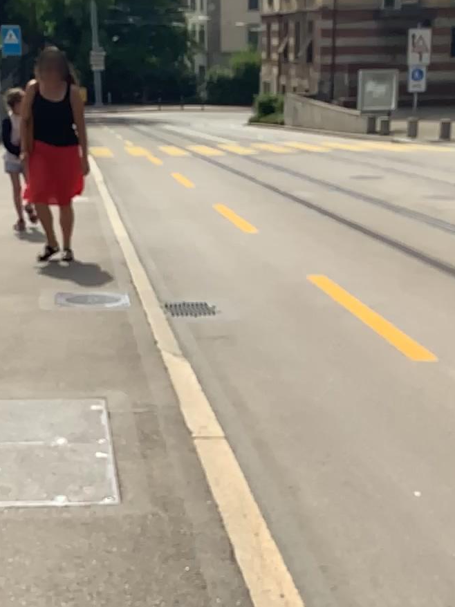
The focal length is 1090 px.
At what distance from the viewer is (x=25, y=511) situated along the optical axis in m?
3.82

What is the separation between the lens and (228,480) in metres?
4.16

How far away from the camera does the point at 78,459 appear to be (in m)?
4.38

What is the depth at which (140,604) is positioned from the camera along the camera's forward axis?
3129 mm

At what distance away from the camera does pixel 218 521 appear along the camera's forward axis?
12.4ft

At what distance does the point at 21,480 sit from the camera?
163 inches
